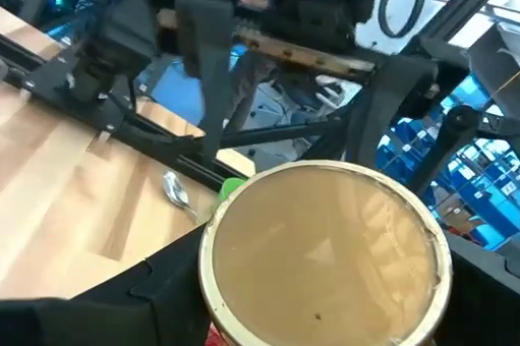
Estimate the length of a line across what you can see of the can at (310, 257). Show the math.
Real size ≈ 5.8 cm
Opposite edges: (198, 257), (451, 257)
Size in pixels = 451 - 198 = 253 px
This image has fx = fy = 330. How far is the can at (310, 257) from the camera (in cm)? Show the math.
Depth = focal length * real size / size in pixels = 330 * 5.8 / 253 = 7.6 cm
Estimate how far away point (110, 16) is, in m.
0.40
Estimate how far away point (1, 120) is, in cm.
39.0
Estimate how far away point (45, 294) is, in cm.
29.1
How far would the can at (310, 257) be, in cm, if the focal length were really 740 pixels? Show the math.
Depth = focal length * real size / size in pixels = 740 * 5.8 / 253 = 17.0 cm
